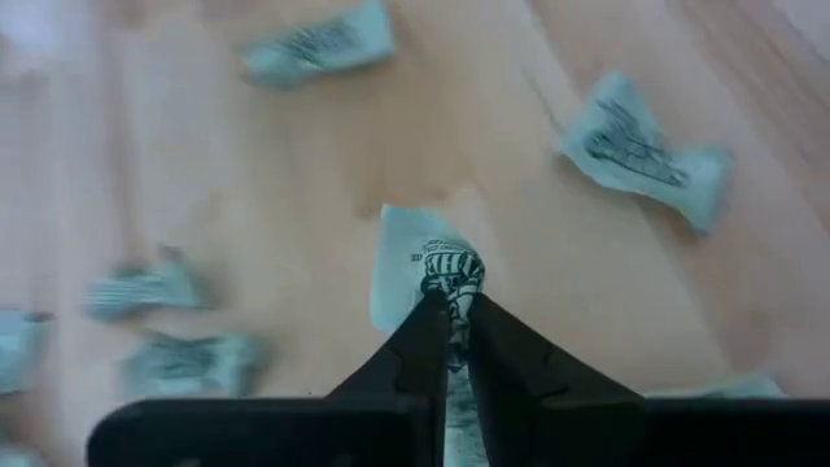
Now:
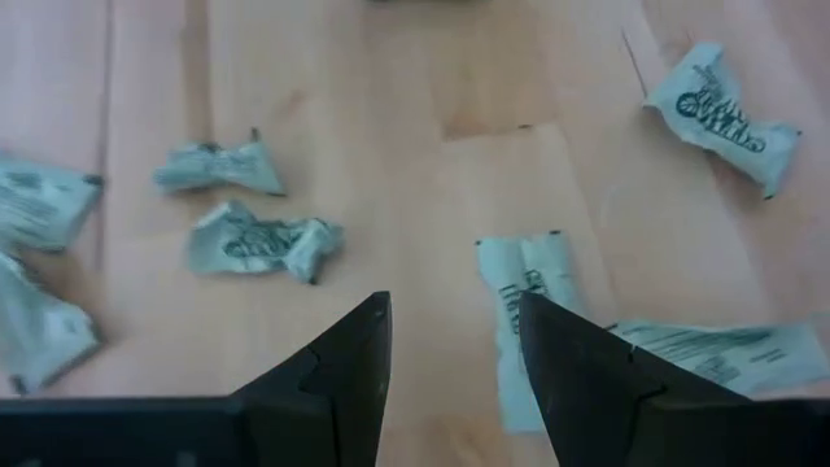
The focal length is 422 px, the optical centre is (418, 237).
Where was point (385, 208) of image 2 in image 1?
[308, 304]
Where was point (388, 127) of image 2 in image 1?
[303, 217]
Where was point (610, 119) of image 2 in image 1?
[526, 171]
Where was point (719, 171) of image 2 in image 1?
[648, 209]
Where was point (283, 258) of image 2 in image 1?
[209, 376]
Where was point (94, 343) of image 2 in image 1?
out of view
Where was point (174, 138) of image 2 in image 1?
[107, 260]
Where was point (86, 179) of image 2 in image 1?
[28, 318]
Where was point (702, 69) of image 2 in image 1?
[608, 105]
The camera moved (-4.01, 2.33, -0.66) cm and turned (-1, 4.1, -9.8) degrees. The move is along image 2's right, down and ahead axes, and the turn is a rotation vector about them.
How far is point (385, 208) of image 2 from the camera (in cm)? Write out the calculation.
In image 1: (308, 304)
Lens distortion: small
Without the rotation = (308, 304) rotated by (1, -4.1, 9.8) degrees = (266, 275)
Disparity in x = 266 − 385 = -119 px
Pixels from centre = 266 − 418 = -152 px
Depth = (focal length × move right − pixels from centre × move ahead) ÷ disparity = (422 × (-4.01) − (-152) × (-0.66)) ÷ (-119) = (-1692.22 − 100.32) ÷ (-119) = -1792.54 ÷ (-119) = 15.1 cm
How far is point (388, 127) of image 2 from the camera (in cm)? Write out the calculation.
In image 1: (303, 217)
Lens distortion: small
Without the rotation = (303, 217) rotated by (1, -4.1, 9.8) degrees = (276, 187)
Disparity in x = 276 − 388 = -112 px
Pixels from centre = 276 − 418 = -142 px
Depth = (focal length × move right − pixels from centre × move ahead) ÷ disparity = (422 × (-4.01) − (-142) × (-0.66)) ÷ (-112) = (-1692.22 − 93.72) ÷ (-112) = -1785.94 ÷ (-112) = 15.9 cm
